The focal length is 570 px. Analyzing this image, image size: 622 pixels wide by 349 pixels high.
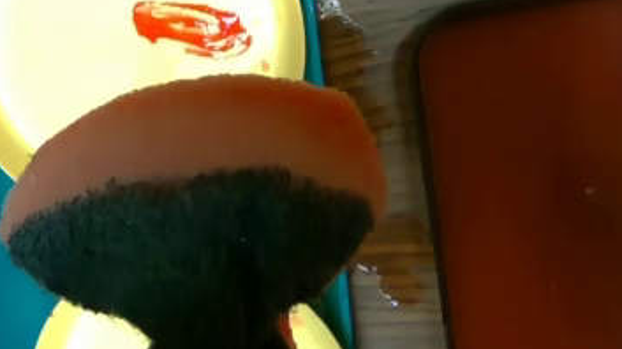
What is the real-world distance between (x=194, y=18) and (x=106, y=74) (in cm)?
5.7

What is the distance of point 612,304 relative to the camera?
0.32 meters

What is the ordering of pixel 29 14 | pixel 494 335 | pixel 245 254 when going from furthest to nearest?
pixel 494 335 → pixel 29 14 → pixel 245 254

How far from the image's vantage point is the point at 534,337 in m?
0.32

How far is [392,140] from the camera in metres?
0.30

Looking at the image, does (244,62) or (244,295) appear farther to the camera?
(244,62)

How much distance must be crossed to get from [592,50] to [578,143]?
44 millimetres

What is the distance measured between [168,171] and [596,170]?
0.914 feet

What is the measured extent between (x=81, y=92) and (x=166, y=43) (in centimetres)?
5.6

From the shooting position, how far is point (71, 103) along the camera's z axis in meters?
0.29

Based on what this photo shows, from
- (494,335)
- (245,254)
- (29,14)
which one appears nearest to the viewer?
(245,254)

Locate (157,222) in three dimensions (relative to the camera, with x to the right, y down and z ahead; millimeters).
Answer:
(-18, 6, 65)

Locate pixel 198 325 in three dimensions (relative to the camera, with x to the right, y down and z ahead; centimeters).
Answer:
(-1.3, 1.8, 6.8)

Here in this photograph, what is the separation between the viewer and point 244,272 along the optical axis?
68mm

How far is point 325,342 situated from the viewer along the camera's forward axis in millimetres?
309

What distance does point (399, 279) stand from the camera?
318 mm

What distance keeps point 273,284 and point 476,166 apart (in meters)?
0.25

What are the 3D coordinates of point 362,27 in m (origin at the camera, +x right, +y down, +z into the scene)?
(0.025, -0.073, 0.288)

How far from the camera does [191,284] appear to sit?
0.07 meters

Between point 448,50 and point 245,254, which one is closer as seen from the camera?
point 245,254

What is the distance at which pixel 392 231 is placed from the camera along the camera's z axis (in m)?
0.31

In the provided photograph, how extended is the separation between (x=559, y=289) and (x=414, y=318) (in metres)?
0.07

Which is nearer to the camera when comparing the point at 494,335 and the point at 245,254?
the point at 245,254
